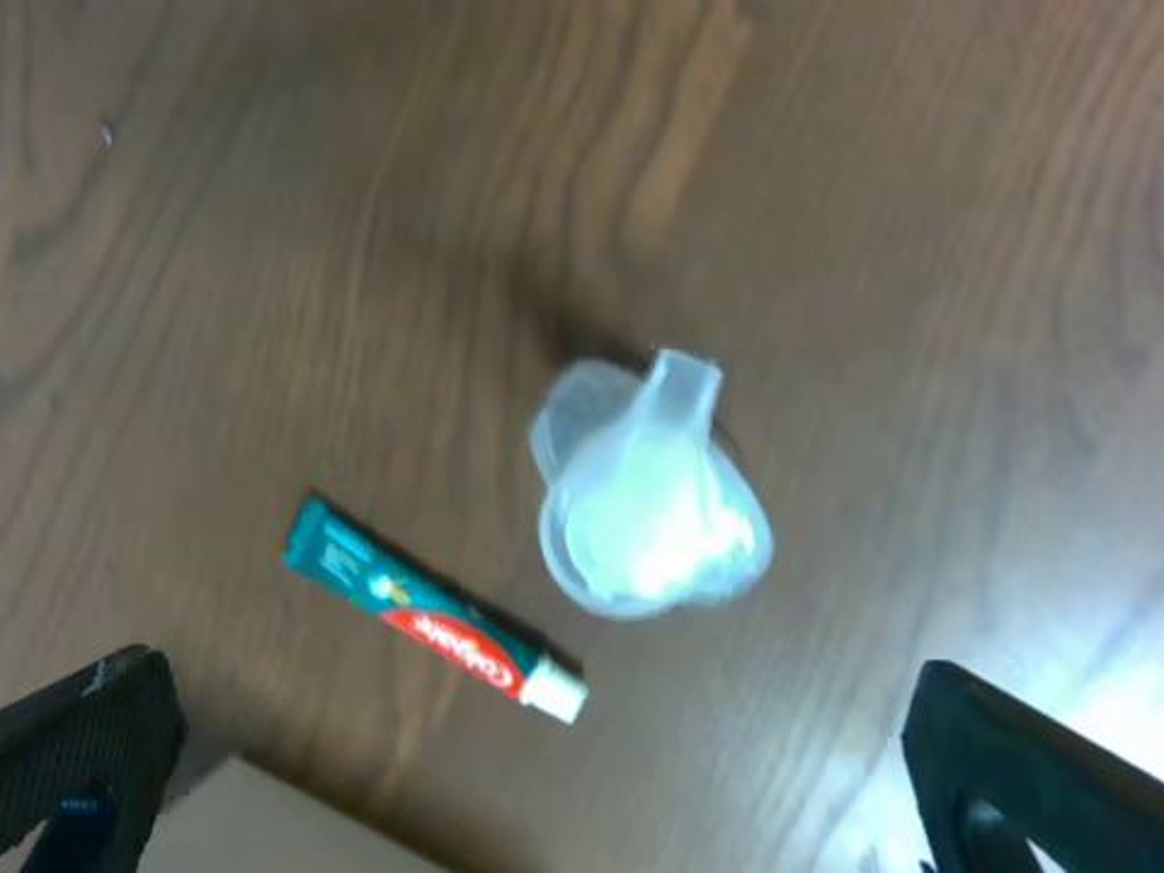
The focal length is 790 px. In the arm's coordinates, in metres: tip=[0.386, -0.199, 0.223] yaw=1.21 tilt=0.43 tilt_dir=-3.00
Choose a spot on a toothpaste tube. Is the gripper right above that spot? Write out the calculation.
Toothpaste tube: pixel (435, 614)
Going straight down, the gripper lands at: (657, 487)
Gap right in the image ≈ -0.090 m
Gap up in the image ≈ -0.054 m
Image right, in the arm's axes = (cos(yaw), sin(yaw)) = (cos(1.21), sin(1.21)) = (0.353, 0.936)
Image up, in the arm's axes = (-sin(yaw), cos(yaw)) = (-0.936, 0.353)
Move = gap right × image right + gap up × image up = -0.090 × (0.353, 0.936) + (-0.054) × (-0.936, 0.353) = (0.019, -0.103) m
Target = tip + move = (0.386, -0.199) + (0.019, -0.103) = (0.405, -0.302) m
Length of the move = √(0.019² + (-0.103)²) = 0.105 m
Lined up (within 0.02 m)? 0.105 ≥ 0.02, so no
